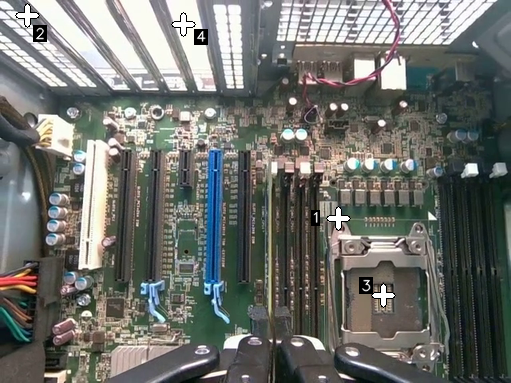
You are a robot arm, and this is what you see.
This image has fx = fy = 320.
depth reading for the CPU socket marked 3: 21.6 centimeters.
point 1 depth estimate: 22.4 centimeters.
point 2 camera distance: 14.6 centimeters.
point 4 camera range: 15.4 centimeters.
